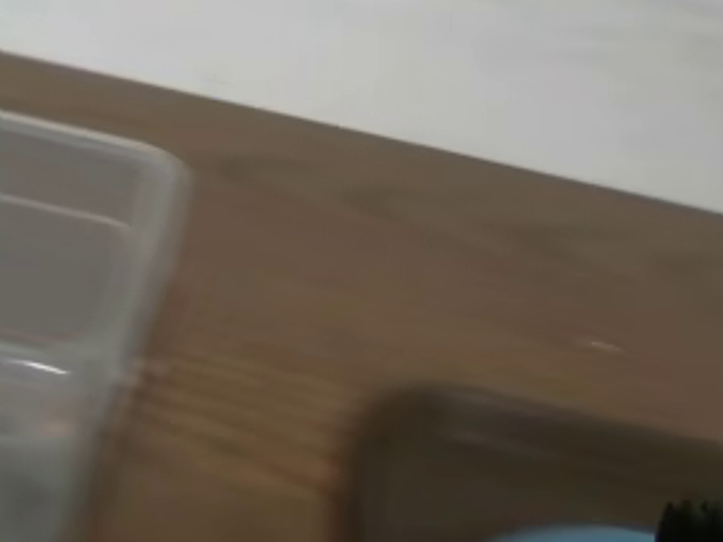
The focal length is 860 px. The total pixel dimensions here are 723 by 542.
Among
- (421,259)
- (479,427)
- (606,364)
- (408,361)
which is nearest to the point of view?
(479,427)

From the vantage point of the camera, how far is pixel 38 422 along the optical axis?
252 mm

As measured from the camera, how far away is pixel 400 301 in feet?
1.49

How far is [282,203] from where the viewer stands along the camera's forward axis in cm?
50.2

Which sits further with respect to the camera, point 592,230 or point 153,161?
point 592,230

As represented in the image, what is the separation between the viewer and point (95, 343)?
34.5 centimetres

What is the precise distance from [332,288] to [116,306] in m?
0.14

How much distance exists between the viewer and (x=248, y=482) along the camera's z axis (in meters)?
0.32

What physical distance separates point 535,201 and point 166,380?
1.064ft

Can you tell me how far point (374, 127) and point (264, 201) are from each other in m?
0.15

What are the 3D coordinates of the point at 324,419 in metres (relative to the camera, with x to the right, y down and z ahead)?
(-0.017, 0.062, 0.364)

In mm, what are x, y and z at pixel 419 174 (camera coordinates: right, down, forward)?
(37, -65, 585)

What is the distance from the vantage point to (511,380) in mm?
423

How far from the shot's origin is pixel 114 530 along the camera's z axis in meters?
0.29

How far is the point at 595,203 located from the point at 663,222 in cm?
4.9

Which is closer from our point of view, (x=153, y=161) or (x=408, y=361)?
(x=153, y=161)

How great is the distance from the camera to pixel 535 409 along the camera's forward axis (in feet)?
1.31

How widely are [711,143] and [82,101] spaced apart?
1.443ft

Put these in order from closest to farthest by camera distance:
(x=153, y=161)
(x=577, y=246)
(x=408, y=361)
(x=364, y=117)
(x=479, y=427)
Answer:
1. (x=153, y=161)
2. (x=479, y=427)
3. (x=408, y=361)
4. (x=577, y=246)
5. (x=364, y=117)

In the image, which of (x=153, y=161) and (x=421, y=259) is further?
(x=421, y=259)

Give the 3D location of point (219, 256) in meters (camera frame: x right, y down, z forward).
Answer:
(-0.075, -0.008, 0.441)

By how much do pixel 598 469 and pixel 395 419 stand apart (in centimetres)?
8.9

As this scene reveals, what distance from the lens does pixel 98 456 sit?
1.027 feet
